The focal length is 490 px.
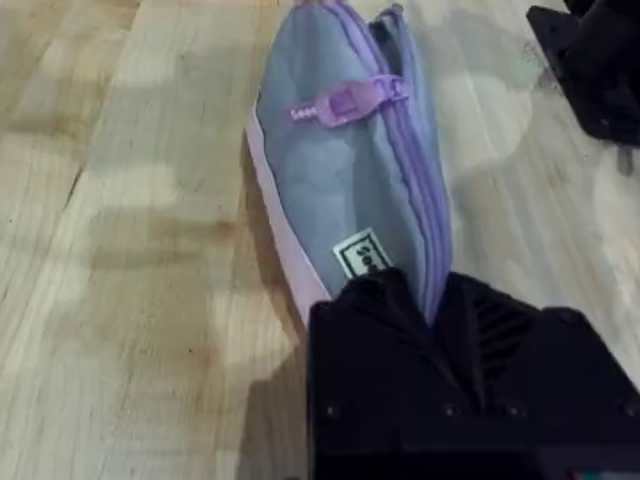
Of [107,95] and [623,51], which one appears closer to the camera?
[107,95]

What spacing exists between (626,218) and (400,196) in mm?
269

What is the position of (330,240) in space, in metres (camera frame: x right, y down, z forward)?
(0.004, 0.000, 0.213)

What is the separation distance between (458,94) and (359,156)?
0.240 m

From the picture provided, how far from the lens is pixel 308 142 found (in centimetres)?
23.4

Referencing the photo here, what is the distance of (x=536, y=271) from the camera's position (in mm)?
318

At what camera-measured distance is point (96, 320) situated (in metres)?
0.221

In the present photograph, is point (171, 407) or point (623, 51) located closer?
point (171, 407)

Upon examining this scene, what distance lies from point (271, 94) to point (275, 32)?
0.494 ft

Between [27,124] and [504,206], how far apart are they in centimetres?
31.1

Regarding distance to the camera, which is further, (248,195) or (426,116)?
(248,195)

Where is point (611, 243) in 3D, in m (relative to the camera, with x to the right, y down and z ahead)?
(0.206, 0.002, 0.354)

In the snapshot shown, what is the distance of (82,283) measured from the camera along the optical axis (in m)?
0.229

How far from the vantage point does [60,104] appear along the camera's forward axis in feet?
0.956

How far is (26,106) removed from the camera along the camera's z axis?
0.930 ft

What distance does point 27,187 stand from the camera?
0.826ft

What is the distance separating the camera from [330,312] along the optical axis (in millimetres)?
157
